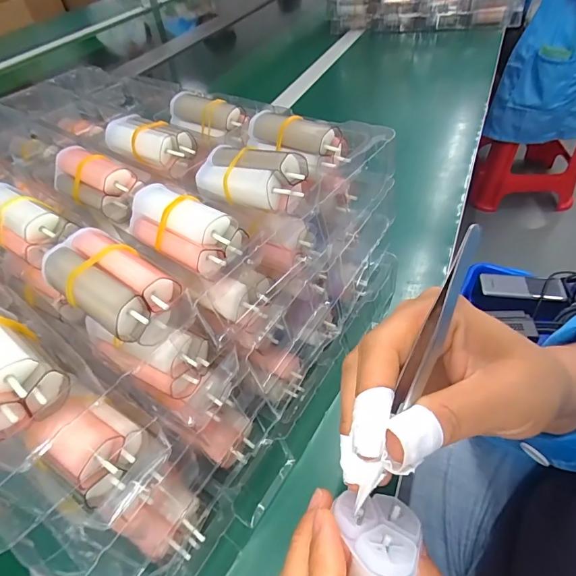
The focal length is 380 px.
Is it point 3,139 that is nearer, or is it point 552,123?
point 3,139

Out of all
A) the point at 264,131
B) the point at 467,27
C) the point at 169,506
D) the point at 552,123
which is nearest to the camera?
the point at 169,506

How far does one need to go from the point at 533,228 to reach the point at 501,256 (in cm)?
16.6

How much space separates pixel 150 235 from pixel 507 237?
4.968 ft

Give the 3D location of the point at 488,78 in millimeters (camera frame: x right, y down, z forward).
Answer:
(442, -462, 840)

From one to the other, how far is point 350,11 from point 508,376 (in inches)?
36.73

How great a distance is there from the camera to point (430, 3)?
0.82 m

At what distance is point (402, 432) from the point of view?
5.63 inches

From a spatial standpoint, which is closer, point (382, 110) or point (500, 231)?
point (382, 110)

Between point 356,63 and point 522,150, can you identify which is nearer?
point 356,63

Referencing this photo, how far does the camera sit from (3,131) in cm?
37.8

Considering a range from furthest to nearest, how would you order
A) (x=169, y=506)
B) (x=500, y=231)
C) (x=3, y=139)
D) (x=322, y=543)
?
(x=500, y=231)
(x=3, y=139)
(x=169, y=506)
(x=322, y=543)

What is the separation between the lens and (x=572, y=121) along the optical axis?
4.113ft

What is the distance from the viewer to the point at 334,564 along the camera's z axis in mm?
134

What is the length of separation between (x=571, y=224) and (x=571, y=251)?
105 millimetres

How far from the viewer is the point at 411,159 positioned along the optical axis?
1.18m

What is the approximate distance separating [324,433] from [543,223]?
5.044 feet

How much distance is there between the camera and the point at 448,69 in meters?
0.84

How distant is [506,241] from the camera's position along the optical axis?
142.1 cm

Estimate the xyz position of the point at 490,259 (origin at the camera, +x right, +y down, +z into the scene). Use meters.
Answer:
(0.762, -0.108, 1.438)

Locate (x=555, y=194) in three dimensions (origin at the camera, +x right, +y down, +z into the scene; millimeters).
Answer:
(1008, -352, 1436)

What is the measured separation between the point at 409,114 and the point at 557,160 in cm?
100.4

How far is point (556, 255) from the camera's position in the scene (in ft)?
4.62
